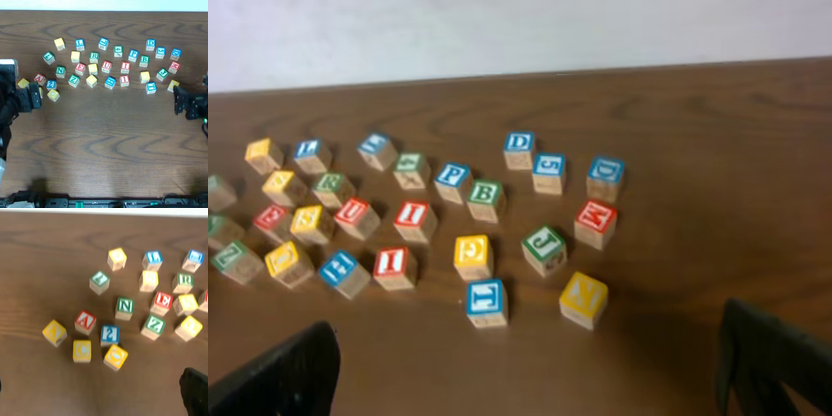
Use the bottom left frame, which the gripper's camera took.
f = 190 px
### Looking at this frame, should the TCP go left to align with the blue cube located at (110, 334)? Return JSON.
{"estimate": false}

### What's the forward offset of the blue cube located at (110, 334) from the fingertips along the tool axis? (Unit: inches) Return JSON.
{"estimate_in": 8}

